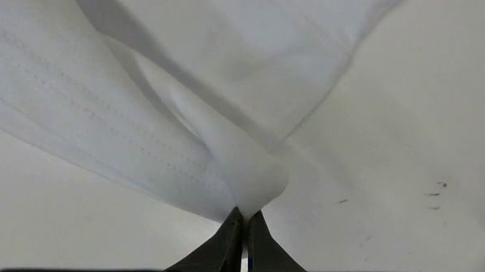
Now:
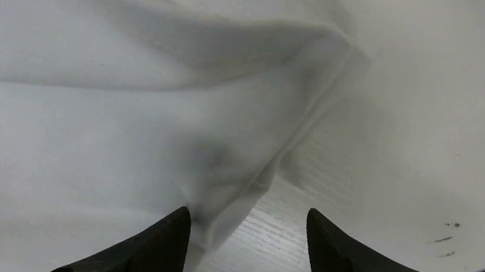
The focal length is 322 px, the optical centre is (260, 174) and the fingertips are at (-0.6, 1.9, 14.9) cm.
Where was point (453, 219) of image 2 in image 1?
[442, 180]
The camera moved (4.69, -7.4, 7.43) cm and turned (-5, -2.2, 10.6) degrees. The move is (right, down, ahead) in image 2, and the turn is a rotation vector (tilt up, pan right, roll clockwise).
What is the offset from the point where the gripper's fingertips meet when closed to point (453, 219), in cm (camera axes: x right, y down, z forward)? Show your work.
Match in image 1: (442, 180)
Lens distortion: small
Corrected for the turn = (442, 180) rotated by (5, 2.2, -10.6) degrees = (455, 116)
Disparity in y = 116 - 219 = -103 px
Pixels from centre = 116 - 174 = -58 px
Depth = (focal length * move down - pixels from centre * move ahead) / disparity = (322 * (-7.4) - (-58) * 7.43) / (-103) = (-2382.8 - (-430.94)) / (-103) = -1951.86 / (-103) = 19.0 cm
Right of the camera ≈ 11.6 cm
Down from the camera ≈ 2.7 cm
Offset = (right, down, depth) - fingertips = (11.6, 2.7, 19.0) - (-0.6, 1.9, 14.9) = (12.2, 0.8, 4.1) cm
Between the fingers? no
